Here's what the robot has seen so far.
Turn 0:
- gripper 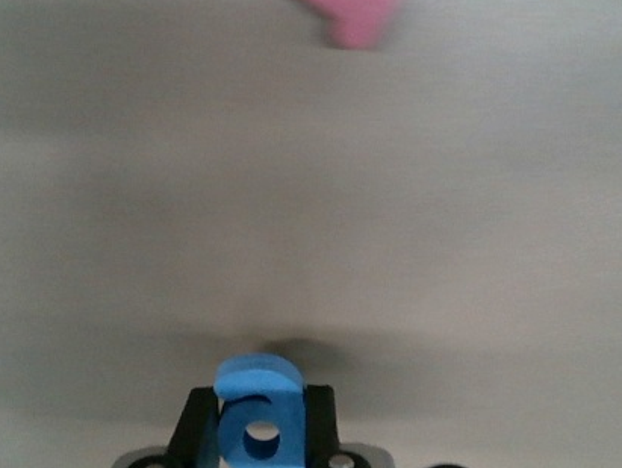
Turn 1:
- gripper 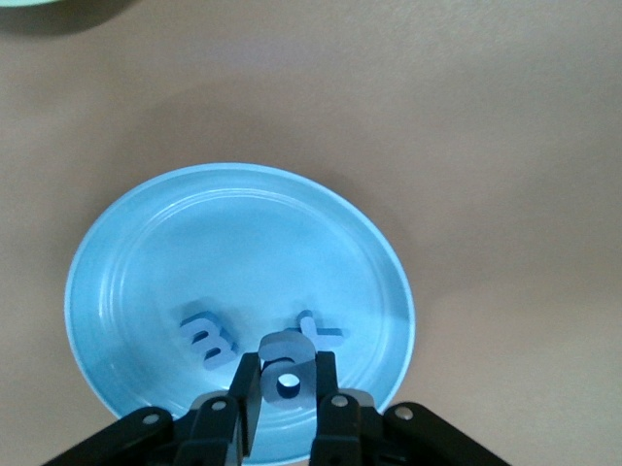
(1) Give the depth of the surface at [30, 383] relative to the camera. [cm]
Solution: I'd say 25.7 cm.
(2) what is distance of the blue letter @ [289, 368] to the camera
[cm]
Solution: About 14.0 cm from the camera.
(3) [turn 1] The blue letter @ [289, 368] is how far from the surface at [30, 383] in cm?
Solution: Estimated: 22.5 cm.
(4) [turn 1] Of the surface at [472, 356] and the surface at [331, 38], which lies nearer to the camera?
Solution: I'd say the surface at [331, 38].
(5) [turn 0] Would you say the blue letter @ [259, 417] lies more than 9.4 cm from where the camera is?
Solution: Yes
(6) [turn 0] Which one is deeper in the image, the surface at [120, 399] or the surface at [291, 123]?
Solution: Looks like the surface at [120, 399].
